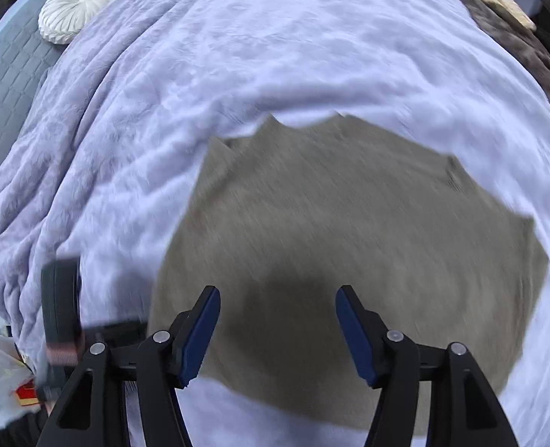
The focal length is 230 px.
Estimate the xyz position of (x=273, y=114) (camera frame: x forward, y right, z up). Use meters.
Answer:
(0.244, -0.002, 0.123)

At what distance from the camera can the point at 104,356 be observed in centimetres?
5.6

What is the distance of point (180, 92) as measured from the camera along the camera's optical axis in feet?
0.947

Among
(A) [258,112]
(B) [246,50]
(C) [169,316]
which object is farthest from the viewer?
(B) [246,50]

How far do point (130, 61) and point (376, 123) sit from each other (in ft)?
1.655

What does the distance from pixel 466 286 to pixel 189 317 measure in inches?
9.32

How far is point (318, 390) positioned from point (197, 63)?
1.493 feet

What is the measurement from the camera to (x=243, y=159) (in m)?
0.238

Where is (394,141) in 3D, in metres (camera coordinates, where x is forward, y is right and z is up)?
(0.197, 0.116, 0.080)

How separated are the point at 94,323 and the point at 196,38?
1.630 ft

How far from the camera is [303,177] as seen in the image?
0.214 m

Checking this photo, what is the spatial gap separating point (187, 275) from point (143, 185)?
135 mm

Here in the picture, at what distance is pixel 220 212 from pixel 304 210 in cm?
8.3

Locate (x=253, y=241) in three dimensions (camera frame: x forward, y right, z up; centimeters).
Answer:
(21.5, -2.0, -1.7)

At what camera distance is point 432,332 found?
6.60 inches

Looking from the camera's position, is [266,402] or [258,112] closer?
[266,402]

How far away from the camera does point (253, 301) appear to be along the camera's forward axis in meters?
0.206

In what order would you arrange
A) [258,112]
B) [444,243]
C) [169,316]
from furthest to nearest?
[258,112]
[169,316]
[444,243]

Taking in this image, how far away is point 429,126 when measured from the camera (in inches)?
7.40

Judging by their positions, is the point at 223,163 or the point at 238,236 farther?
the point at 223,163

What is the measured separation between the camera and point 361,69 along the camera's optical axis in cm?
22.1

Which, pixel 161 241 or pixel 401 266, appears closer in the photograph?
pixel 401 266

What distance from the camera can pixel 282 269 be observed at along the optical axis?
0.674ft
